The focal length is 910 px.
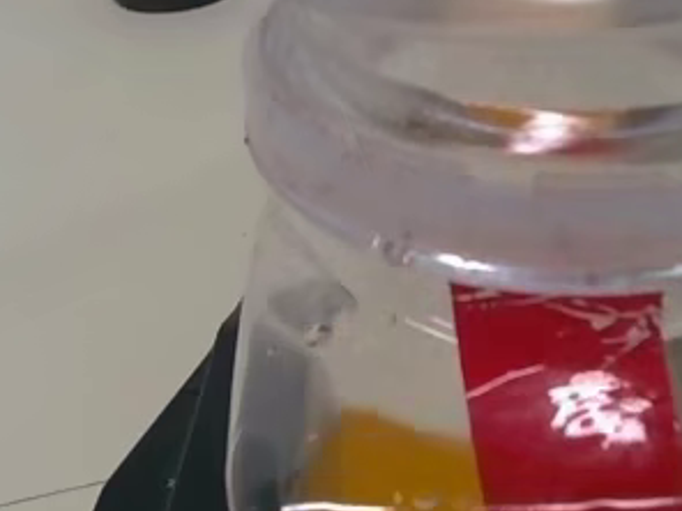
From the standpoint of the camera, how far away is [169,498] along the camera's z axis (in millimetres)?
70

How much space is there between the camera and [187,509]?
6.8 cm

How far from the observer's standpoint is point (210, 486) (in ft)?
0.228

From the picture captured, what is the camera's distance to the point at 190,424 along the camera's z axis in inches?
2.96
